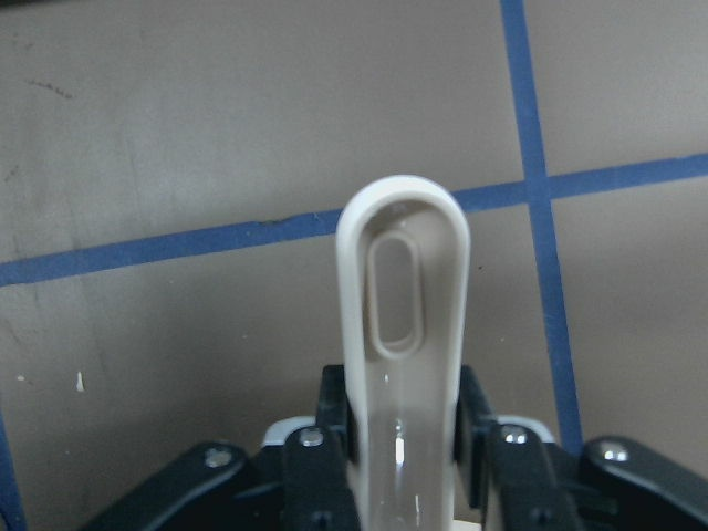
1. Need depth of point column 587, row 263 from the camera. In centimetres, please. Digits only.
22.1
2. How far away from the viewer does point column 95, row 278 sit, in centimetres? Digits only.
20.9
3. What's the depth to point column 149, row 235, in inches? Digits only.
8.2
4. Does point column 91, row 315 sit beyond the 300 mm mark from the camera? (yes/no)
No.
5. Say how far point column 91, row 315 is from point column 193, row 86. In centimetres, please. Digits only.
10.1
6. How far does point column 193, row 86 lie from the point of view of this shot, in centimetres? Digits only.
20.7
